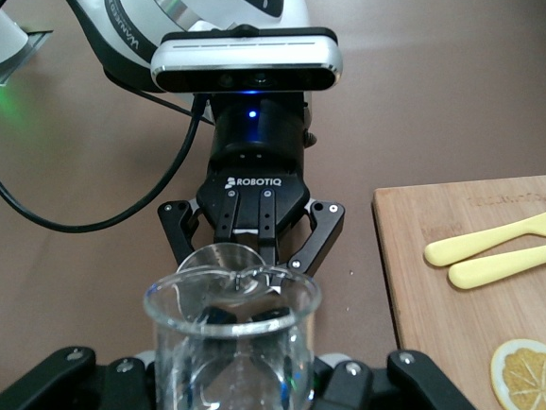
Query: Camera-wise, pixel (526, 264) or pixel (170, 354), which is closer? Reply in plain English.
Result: pixel (170, 354)
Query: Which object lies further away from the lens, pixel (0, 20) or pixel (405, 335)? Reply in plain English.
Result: I think pixel (0, 20).
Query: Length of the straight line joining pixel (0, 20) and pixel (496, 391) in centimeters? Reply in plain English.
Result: Close to 90.5 cm.
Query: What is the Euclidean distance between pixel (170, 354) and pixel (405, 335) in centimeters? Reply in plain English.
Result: Approximately 22.0 cm.
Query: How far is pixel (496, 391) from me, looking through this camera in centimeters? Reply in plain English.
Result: Around 24.5 cm.
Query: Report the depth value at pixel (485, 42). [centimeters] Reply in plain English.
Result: That's 52.0 cm.
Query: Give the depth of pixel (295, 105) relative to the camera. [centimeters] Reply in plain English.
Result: Close to 22.6 cm.
